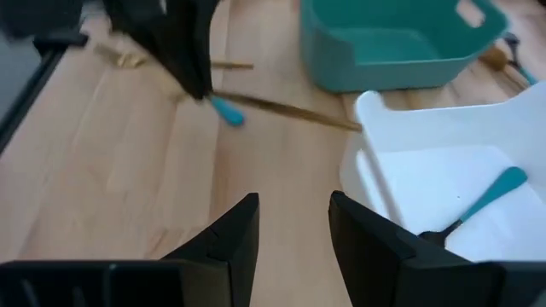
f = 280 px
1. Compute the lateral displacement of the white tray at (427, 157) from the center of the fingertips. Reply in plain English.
14 centimetres to the right, more or less.
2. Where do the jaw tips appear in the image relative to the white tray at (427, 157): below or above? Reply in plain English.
In the image, the jaw tips are below the white tray at (427, 157).
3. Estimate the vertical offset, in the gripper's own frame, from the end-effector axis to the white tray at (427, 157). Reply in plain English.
The up/down move of the end effector in its own frame that lines it up with the white tray at (427, 157) is 4 centimetres down.
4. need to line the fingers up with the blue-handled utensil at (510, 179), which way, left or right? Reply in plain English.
I'm going with right.
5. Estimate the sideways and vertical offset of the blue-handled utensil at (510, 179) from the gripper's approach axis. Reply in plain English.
Shift 21 centimetres to the right and 5 centimetres down.
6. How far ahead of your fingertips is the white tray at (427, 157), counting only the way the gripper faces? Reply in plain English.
Roughly 16 centimetres.
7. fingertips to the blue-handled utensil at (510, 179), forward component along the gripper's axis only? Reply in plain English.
It's 13 centimetres.
